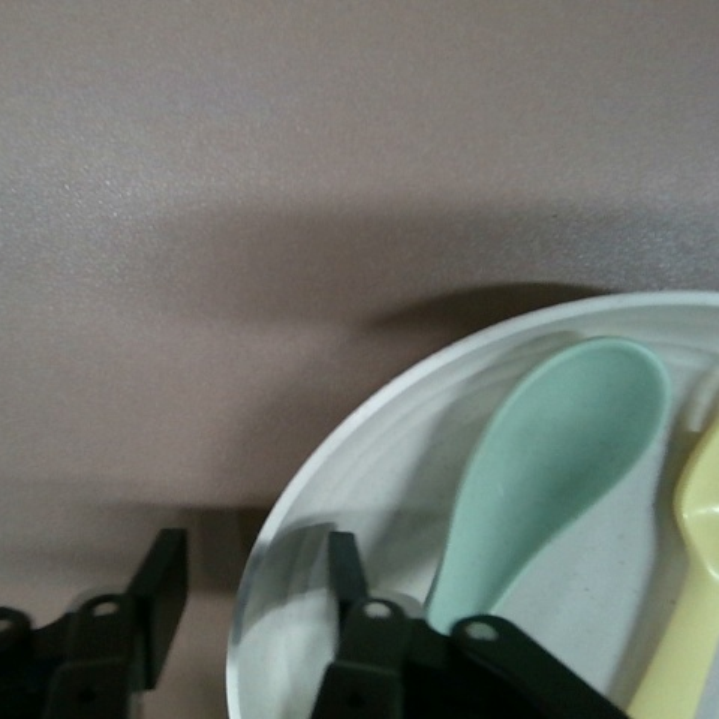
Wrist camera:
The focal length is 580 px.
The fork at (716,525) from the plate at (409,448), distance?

8.1 cm

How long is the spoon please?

6.9 cm

